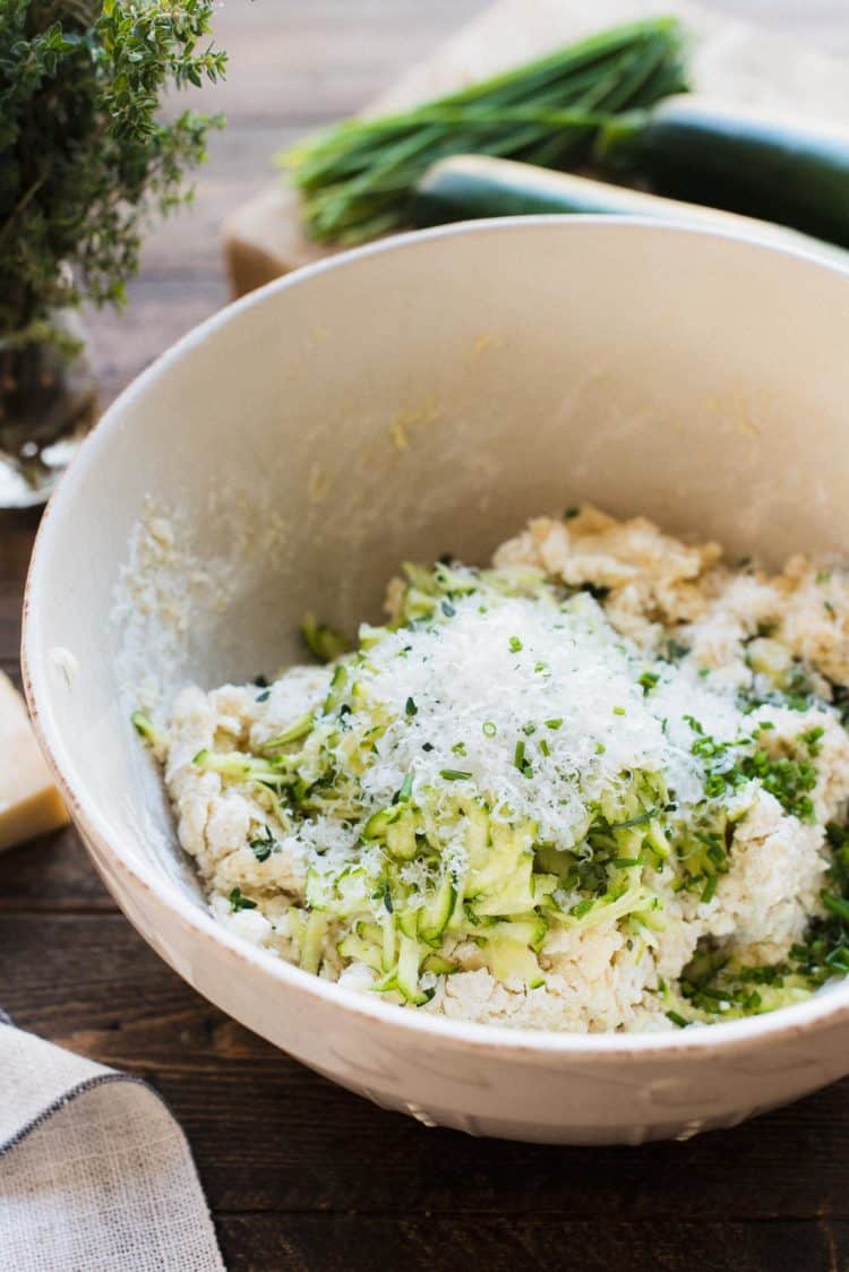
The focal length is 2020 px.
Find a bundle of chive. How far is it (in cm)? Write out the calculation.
Location: (489, 125)
Edges: (306, 197), (680, 49)
Span in the image = sqrt((680 - 306)^2 + (197 - 49)^2) = 402 px
True span ≈ 15.0 cm
Depth = focal length * true span / span in the image = 2020 * 15.0 / 402 = 75.4 cm
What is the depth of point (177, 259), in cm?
76.7
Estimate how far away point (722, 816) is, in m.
0.547
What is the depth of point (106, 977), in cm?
59.1
